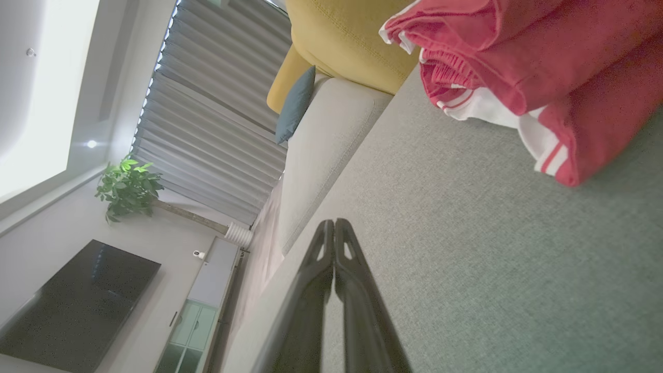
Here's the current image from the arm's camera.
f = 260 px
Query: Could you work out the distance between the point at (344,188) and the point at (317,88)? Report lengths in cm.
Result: 148.6 cm.
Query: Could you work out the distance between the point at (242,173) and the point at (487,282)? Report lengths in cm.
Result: 421.2 cm.
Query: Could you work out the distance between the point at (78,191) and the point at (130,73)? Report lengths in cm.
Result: 165.0 cm.
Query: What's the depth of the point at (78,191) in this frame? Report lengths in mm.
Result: 3118 mm.
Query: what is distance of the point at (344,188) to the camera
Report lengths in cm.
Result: 40.5 cm.
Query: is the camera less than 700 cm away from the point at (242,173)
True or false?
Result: True.
